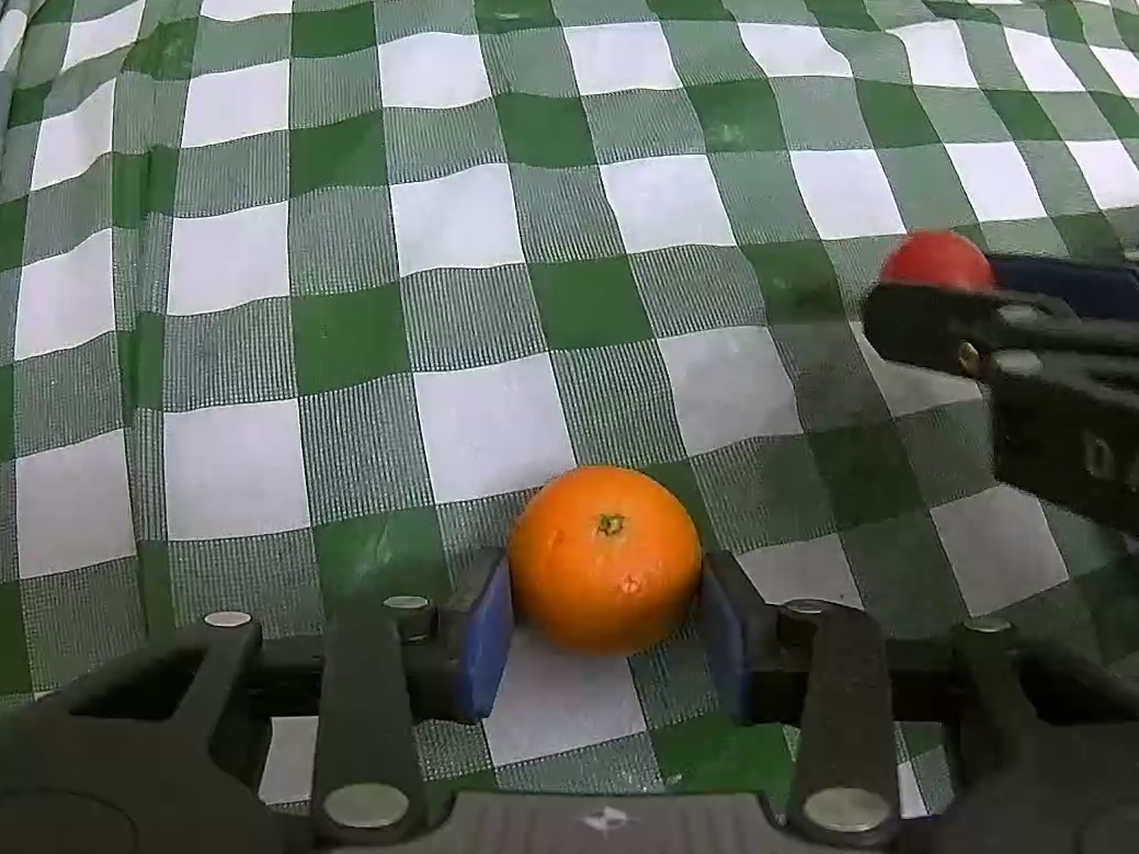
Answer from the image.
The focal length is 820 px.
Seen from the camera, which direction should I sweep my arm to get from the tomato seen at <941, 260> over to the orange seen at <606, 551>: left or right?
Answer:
left
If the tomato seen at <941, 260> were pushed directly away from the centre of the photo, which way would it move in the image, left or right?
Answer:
right
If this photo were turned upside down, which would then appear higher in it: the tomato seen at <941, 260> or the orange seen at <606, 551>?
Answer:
the orange
